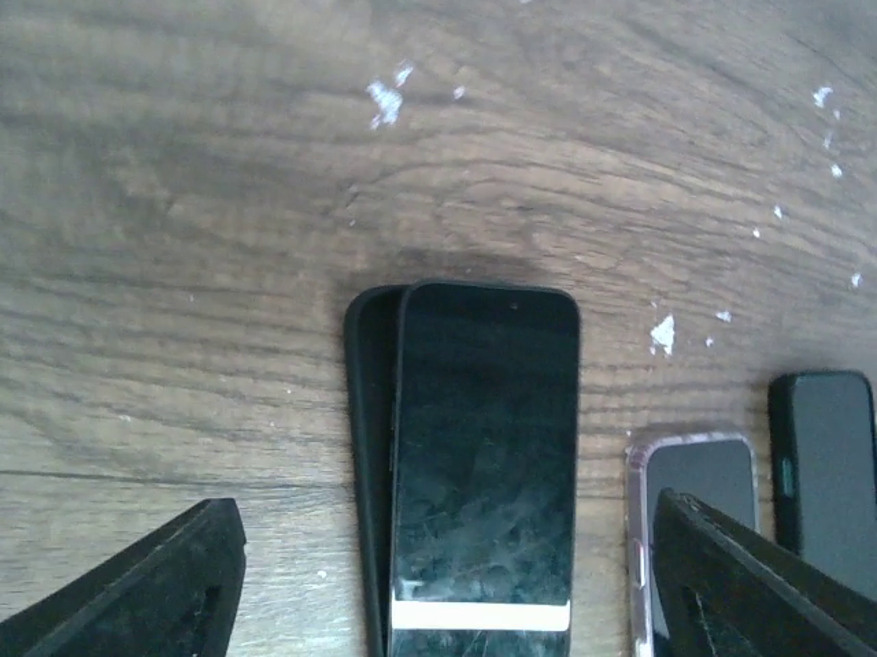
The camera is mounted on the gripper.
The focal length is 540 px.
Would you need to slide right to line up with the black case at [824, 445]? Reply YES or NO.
YES
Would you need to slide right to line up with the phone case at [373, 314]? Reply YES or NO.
NO
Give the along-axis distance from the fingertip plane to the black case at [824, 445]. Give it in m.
0.159 m
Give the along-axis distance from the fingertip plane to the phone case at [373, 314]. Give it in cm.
9.9 cm
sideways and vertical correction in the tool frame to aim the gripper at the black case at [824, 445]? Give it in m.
right 0.201 m, down 0.101 m
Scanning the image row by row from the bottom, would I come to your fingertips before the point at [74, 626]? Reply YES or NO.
NO
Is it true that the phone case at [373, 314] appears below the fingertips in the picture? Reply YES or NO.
NO
